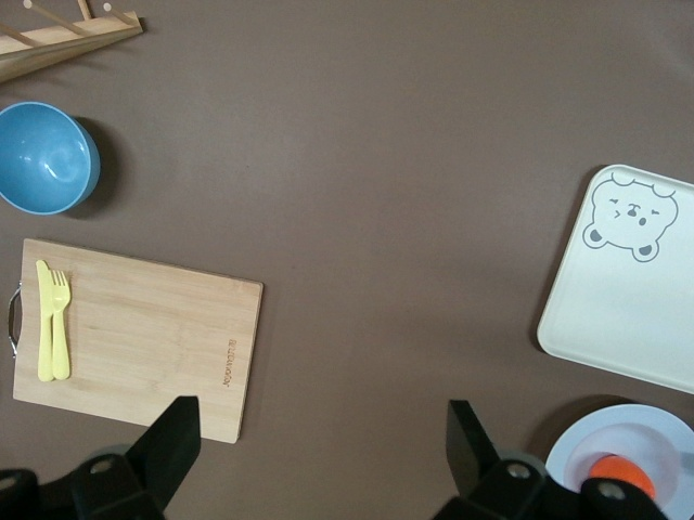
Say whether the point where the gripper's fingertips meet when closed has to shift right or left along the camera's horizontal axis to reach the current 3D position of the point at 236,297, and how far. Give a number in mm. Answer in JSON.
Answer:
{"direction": "left", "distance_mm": 144}

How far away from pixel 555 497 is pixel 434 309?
18.99 inches

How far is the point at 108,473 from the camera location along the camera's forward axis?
0.334 ft

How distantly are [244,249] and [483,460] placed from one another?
0.498m

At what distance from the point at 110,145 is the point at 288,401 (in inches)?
16.83

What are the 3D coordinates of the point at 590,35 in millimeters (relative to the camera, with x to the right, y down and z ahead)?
(302, -289, 524)

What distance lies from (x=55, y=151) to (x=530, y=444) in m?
0.769

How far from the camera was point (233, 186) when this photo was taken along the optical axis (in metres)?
0.561

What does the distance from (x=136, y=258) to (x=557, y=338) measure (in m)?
0.593

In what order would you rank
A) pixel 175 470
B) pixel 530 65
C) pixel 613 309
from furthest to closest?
pixel 613 309, pixel 530 65, pixel 175 470

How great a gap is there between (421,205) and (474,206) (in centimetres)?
7.1

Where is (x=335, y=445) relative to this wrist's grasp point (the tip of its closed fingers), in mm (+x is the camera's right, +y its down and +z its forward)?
(-11, 203, 448)

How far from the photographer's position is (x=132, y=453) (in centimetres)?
11.6

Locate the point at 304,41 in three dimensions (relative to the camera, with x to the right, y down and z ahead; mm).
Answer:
(-59, -284, 532)

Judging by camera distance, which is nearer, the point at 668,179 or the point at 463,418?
the point at 463,418

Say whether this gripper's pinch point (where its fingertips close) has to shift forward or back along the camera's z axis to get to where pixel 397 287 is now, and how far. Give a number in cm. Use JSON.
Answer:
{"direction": "forward", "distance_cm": 41.2}

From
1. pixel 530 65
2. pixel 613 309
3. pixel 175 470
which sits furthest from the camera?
pixel 613 309

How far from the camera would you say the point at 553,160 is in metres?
0.548

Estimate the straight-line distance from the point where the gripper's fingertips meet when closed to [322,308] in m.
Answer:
0.419

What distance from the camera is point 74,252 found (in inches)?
22.35

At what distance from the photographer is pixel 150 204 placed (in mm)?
566

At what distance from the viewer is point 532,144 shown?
54.5 cm

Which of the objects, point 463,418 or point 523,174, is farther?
point 523,174

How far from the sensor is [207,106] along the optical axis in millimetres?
546

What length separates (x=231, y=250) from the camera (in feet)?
1.880

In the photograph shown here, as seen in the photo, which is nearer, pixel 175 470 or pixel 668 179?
pixel 175 470

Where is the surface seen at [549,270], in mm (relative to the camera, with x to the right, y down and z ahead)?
(270, 8, 569)
